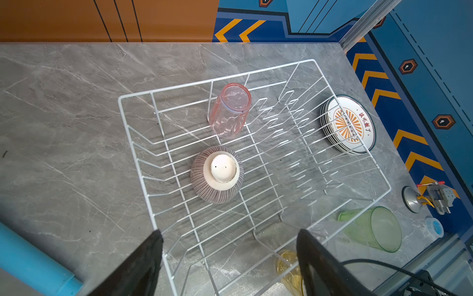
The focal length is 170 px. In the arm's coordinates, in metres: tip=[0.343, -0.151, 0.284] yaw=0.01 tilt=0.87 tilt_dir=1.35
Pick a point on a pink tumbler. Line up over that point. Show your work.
Pink tumbler: pixel (227, 118)
Going straight down, the gripper lands at: (193, 222)
Gap right in the picture ≈ 0.045 m
Gap up in the picture ≈ 0.178 m
Picture right, in the arm's axes = (cos(yaw), sin(yaw)) = (cos(0.01), sin(0.01)) = (1.000, 0.010)
Picture up, in the arm's axes = (-sin(yaw), cos(yaw)) = (-0.010, 1.000)
Move = gap right * picture right + gap up * picture up = 0.045 * (1.000, 0.010) + 0.178 * (-0.010, 1.000) = (0.043, 0.178) m
Goal = tip + move = (0.343, -0.151) + (0.043, 0.178) = (0.386, 0.027) m
Length of the move = sqrt(0.043^2 + 0.178^2) = 0.183 m
Lined up before the move (within 0.02 m)? 0.183 >= 0.02, so no
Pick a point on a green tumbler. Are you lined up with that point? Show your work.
Green tumbler: pixel (375, 229)
Going straight down, the gripper lands at: (193, 222)
Gap right in the picture ≈ 0.364 m
Gap up in the picture ≈ -0.017 m
Picture right, in the arm's axes = (cos(yaw), sin(yaw)) = (cos(0.01), sin(0.01)) = (1.000, 0.010)
Picture up, in the arm's axes = (-sin(yaw), cos(yaw)) = (-0.010, 1.000)
Move = gap right * picture right + gap up * picture up = 0.364 * (1.000, 0.010) + (-0.017) * (-0.010, 1.000) = (0.364, -0.013) m
Goal = tip + move = (0.343, -0.151) + (0.364, -0.013) = (0.707, -0.164) m
Length of the move = sqrt(0.364^2 + (-0.013)^2) = 0.364 m
Lined up (within 0.02 m)? 0.364 >= 0.02, so no
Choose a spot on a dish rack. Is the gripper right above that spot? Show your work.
Dish rack: pixel (304, 181)
Going straight down, the gripper lands at: (193, 222)
Gap right in the picture ≈ 0.279 m
Gap up in the picture ≈ 0.087 m
Picture right, in the arm's axes = (cos(yaw), sin(yaw)) = (cos(0.01), sin(0.01)) = (1.000, 0.010)
Picture up, in the arm's axes = (-sin(yaw), cos(yaw)) = (-0.010, 1.000)
Move = gap right * picture right + gap up * picture up = 0.279 * (1.000, 0.010) + 0.087 * (-0.010, 1.000) = (0.278, 0.090) m
Goal = tip + move = (0.343, -0.151) + (0.278, 0.090) = (0.621, -0.061) m
Length of the move = sqrt(0.278^2 + 0.090^2) = 0.292 m
Lined up (within 0.02 m)? 0.292 >= 0.02, so no
